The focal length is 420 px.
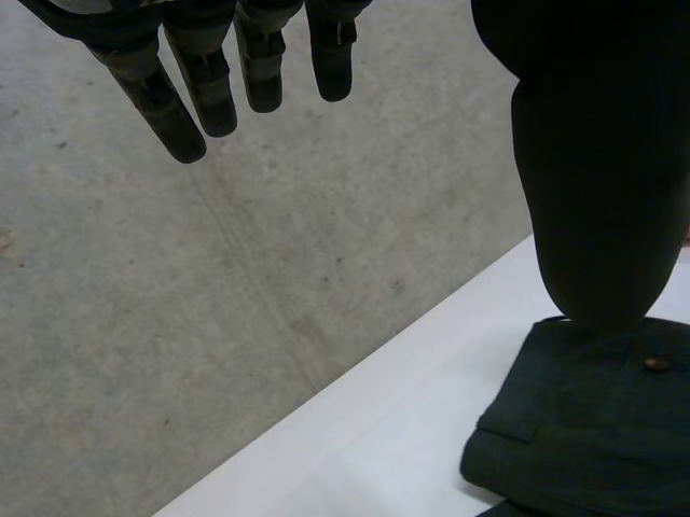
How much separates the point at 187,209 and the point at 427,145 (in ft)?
1.453

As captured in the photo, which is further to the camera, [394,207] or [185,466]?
[394,207]

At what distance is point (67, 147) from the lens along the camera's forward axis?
1.807ft

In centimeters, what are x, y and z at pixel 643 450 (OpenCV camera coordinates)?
(19.2, 12.2, 27.1)

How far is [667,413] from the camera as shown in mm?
281

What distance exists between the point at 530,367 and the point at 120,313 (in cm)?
51.2

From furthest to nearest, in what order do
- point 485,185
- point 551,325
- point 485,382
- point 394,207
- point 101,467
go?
point 485,185, point 394,207, point 101,467, point 485,382, point 551,325

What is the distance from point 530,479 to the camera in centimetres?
30.4

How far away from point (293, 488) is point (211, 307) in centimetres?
27.6

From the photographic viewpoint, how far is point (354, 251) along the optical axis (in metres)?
0.721

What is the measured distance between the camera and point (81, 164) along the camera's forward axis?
0.556m

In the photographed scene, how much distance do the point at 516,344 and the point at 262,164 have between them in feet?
1.471

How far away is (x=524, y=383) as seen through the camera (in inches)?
14.35

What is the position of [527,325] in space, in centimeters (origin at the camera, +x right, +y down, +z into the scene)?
(24.4, 8.6, 56.7)

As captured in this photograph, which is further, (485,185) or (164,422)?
(485,185)

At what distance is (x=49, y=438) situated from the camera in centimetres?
53.8

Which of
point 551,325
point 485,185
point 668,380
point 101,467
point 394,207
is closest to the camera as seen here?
point 668,380

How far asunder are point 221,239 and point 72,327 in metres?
0.225

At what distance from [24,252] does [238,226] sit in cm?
27.1

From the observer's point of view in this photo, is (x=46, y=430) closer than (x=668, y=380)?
No

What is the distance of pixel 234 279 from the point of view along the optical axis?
637 mm

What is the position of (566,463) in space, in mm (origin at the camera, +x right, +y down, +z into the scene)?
(154, 141, 293)

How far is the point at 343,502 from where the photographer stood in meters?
0.423
